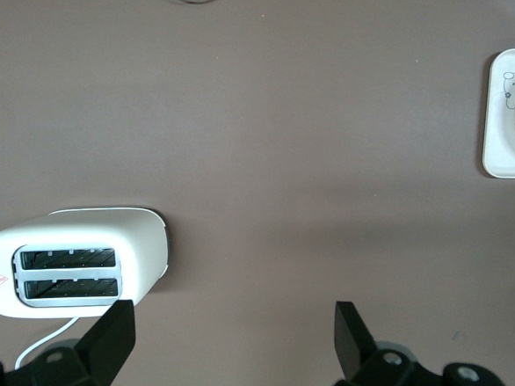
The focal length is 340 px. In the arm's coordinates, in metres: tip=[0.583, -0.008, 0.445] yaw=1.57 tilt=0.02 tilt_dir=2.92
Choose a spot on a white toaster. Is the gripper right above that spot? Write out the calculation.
White toaster: at (77, 259)
Spot straight below the gripper: (249, 211)
Offset right in the image ~ -0.242 m
Offset up in the image ~ -0.047 m
Image right, in the arm's axes = (cos(yaw), sin(yaw)) = (cos(1.57), sin(1.57)) = (0.001, 1.000)
Image up, in the arm's axes = (-sin(yaw), cos(yaw)) = (-1.000, 0.001)
Move = offset right * image right + offset up * image up = -0.242 * (0.001, 1.000) + (-0.047) * (-1.000, 0.001) = (0.047, -0.242) m
Goal = tip + move = (0.583, -0.008) + (0.047, -0.242) = (0.630, -0.250) m
Length of the move = sqrt(0.047**2 + (-0.242)**2) = 0.247 m
Lined up (within 0.02 m)? 0.247 >= 0.02, so no
